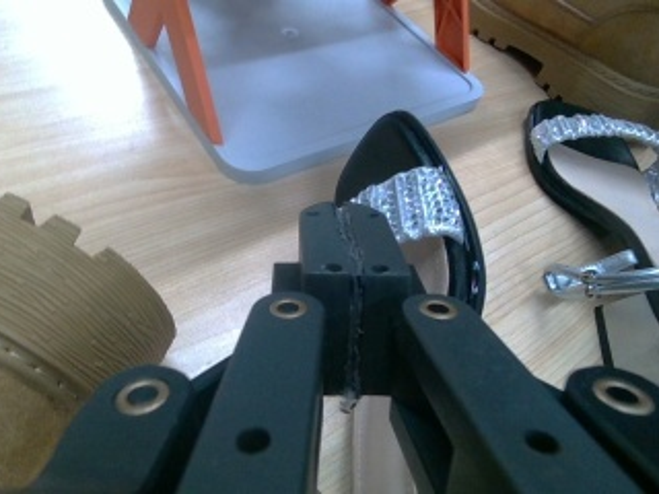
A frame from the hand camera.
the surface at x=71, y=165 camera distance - 25.8 cm
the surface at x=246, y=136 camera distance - 29.0 cm
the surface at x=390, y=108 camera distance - 34.2 cm
